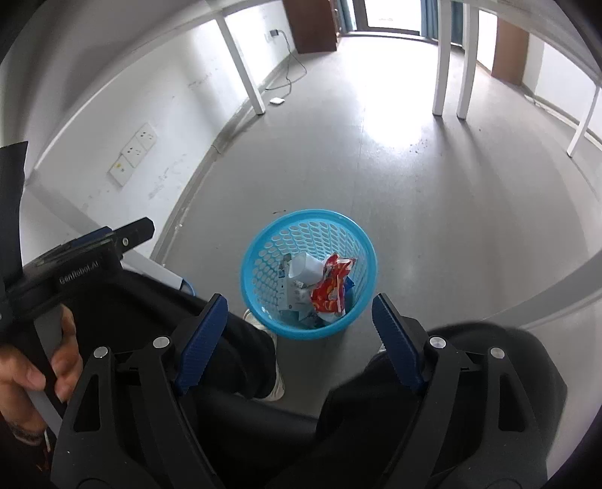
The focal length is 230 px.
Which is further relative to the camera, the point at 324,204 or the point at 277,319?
the point at 324,204

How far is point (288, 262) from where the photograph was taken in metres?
0.579

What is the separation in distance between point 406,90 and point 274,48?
1.114 meters

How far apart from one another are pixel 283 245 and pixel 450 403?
0.521 metres

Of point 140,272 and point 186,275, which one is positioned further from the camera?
point 186,275

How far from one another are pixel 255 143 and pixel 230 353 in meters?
1.017

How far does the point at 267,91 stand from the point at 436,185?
132.2cm

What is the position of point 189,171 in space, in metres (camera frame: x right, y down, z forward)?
(-0.512, -0.307, 0.957)

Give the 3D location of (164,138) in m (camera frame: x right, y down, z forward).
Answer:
(-0.556, -0.404, 0.766)

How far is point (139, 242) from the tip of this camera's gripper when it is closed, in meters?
0.128

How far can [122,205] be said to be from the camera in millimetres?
642

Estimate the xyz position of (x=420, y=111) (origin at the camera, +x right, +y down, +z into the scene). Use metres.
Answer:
(0.661, -0.686, 0.994)

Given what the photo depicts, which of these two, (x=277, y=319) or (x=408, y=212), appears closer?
(x=277, y=319)

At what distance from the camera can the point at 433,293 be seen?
0.581 metres

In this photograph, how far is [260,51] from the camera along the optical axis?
1.251 metres

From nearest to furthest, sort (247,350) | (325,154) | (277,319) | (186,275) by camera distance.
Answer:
(247,350) → (277,319) → (186,275) → (325,154)

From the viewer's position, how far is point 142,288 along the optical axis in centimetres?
23.7

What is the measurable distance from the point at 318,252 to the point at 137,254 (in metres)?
0.552

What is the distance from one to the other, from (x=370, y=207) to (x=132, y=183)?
869 mm

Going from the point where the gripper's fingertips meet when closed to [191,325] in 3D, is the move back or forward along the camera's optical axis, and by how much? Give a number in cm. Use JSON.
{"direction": "back", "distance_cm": 4.2}

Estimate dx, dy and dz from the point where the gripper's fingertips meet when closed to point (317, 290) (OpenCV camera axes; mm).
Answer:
(38, 83, 374)

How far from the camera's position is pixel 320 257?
2.119 ft

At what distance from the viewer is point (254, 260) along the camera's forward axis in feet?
1.636

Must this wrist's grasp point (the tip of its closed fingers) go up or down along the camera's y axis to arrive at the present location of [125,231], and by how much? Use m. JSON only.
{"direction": "up", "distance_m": 0.041}

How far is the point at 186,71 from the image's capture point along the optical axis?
2.454ft

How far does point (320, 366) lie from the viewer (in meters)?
0.558

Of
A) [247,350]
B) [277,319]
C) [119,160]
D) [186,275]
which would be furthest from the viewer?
[186,275]
